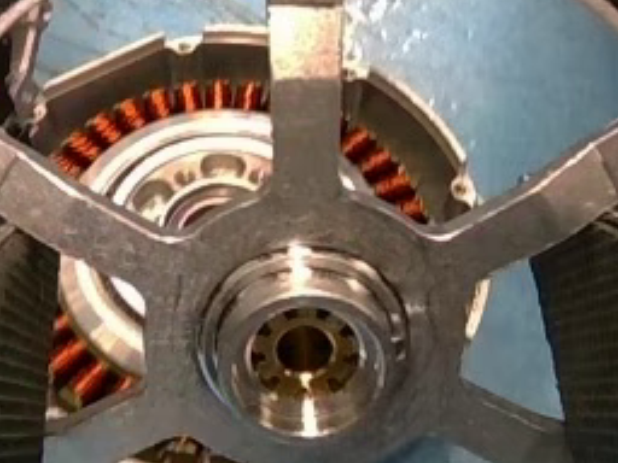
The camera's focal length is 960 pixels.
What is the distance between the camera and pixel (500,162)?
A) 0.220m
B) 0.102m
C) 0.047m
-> A
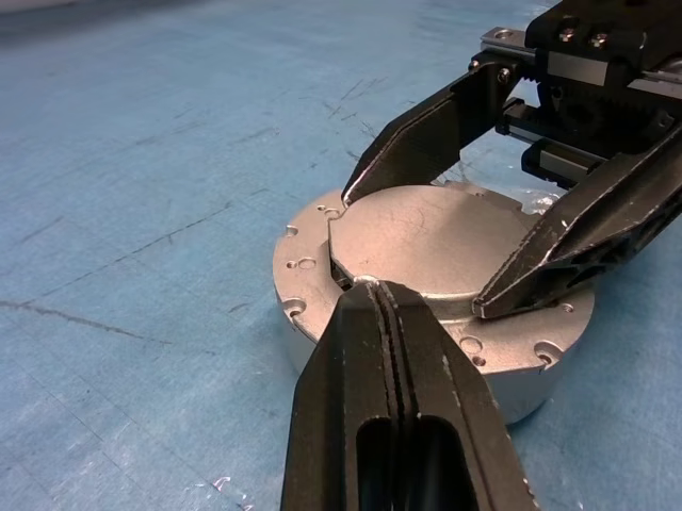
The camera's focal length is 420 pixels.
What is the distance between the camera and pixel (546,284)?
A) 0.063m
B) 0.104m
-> B
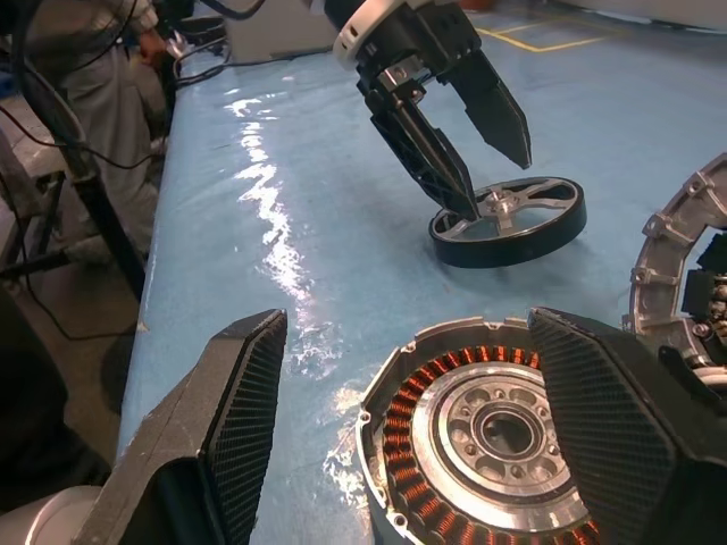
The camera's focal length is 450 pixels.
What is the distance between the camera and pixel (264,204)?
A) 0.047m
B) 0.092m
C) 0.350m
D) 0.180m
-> C
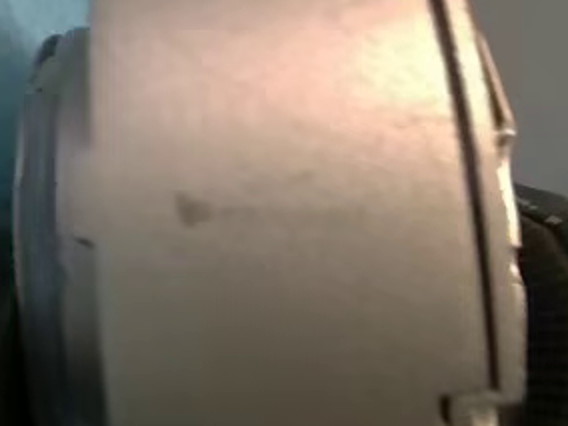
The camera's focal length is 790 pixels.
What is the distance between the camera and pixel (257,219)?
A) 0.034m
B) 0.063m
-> B
